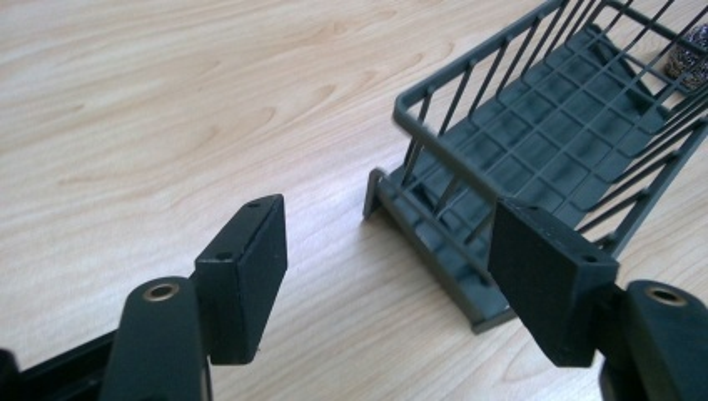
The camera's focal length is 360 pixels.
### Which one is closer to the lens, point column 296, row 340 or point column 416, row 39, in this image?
Point column 296, row 340

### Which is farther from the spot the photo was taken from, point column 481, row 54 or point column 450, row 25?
Point column 450, row 25

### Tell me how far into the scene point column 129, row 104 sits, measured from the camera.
Approx. 10.0 inches

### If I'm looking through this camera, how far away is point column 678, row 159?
Approx. 5.5 inches

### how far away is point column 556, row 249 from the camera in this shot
Approx. 2.8 inches

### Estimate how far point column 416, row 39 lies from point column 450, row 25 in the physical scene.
Approx. 1.5 inches

